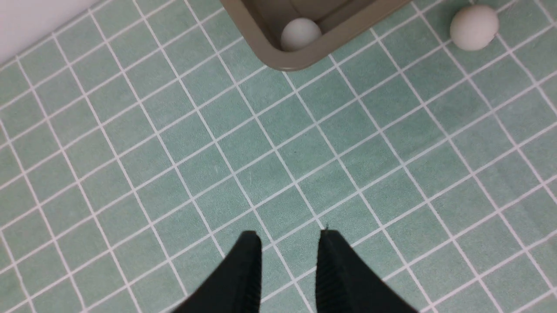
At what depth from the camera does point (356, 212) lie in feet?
1.186

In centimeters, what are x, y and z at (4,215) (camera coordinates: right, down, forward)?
(-28.0, 5.5, 40.1)

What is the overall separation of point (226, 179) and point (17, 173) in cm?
22.0

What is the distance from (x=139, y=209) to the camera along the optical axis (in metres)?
0.386

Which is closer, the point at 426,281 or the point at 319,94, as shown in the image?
the point at 426,281

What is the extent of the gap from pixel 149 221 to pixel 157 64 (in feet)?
0.527

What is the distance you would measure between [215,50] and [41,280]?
285mm

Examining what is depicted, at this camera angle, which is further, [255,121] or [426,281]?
[255,121]

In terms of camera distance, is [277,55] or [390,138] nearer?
[277,55]

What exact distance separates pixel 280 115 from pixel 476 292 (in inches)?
9.26

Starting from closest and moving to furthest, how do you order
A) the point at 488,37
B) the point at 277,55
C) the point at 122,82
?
the point at 277,55 → the point at 488,37 → the point at 122,82

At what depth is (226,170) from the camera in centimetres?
38.1

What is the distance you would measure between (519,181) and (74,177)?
1.384 ft

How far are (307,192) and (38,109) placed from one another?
0.295 metres

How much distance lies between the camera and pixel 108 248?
0.383 meters

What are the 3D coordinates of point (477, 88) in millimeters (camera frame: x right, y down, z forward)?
(182, -67, 364)

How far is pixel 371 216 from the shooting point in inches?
14.14

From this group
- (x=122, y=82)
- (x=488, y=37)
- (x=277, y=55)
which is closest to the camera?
(x=277, y=55)

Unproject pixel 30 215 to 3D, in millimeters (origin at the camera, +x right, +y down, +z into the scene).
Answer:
(-251, 54, 398)

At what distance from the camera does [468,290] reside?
34.0 cm

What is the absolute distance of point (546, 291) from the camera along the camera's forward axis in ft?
1.095

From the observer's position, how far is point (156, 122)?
0.397 m

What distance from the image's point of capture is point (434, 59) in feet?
1.222
